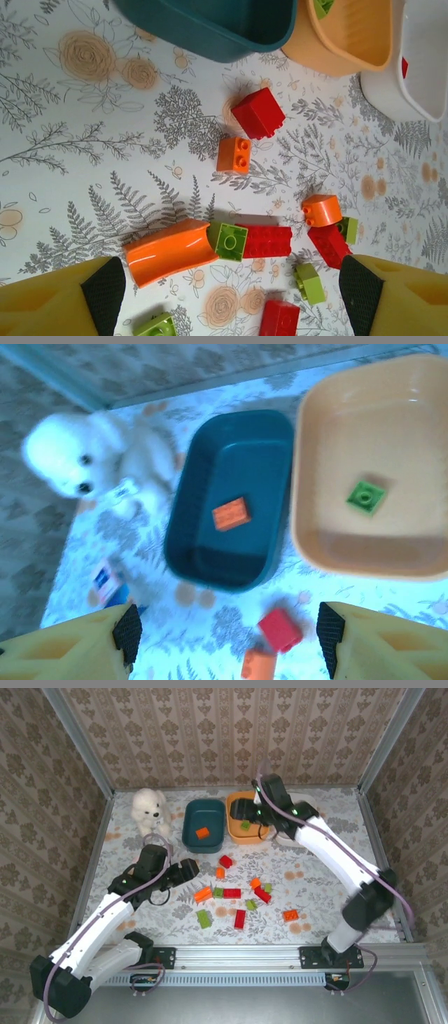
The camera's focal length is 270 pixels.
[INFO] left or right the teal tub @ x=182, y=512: left
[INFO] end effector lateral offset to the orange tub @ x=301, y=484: 9.0 centimeters right
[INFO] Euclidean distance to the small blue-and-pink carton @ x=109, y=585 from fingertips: 43.8 centimeters
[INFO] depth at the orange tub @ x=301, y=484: 32.6 centimeters
